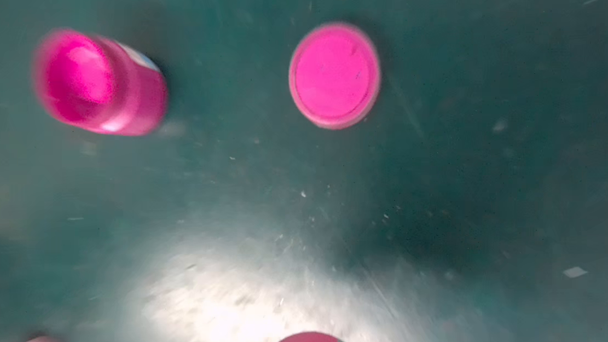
1. If the camera had to face away from the paint jar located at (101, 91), which way would it rotate, left or right?
right
2. Suppose the image were accidentally flipped horizontally. Would the paint jar then show up to the left or right of the pink lid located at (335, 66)?
right
